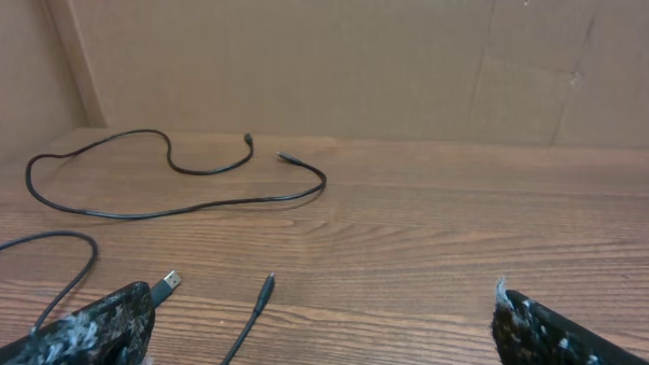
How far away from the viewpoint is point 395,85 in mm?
572

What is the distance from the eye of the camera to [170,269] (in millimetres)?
345

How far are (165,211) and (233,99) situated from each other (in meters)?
0.266

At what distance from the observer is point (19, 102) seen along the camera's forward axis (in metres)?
0.575

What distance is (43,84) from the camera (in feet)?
1.996

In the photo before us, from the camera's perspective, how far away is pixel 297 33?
0.551 m

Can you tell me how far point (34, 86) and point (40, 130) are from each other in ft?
0.245

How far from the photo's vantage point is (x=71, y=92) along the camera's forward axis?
65.6 centimetres

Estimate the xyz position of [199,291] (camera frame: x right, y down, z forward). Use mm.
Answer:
(-113, 99, 319)

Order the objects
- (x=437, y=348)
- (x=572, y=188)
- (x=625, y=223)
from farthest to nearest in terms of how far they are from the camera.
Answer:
(x=572, y=188) → (x=625, y=223) → (x=437, y=348)

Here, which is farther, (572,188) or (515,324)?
(572,188)

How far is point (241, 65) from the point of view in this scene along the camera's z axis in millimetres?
586

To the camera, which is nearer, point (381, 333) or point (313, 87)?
point (381, 333)

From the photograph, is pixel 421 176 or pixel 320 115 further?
pixel 320 115

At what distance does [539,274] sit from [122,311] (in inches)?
14.16

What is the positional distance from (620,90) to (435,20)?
0.314 metres

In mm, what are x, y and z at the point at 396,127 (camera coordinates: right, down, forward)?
(125, -95, 606)

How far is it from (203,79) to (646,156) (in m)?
0.733

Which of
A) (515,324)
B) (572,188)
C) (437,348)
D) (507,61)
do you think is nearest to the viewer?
(515,324)

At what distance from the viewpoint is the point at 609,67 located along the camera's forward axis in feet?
1.706

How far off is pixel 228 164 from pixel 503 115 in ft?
1.486

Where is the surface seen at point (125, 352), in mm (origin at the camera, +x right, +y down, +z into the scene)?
(-48, 41, 84)

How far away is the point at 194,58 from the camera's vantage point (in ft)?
1.939
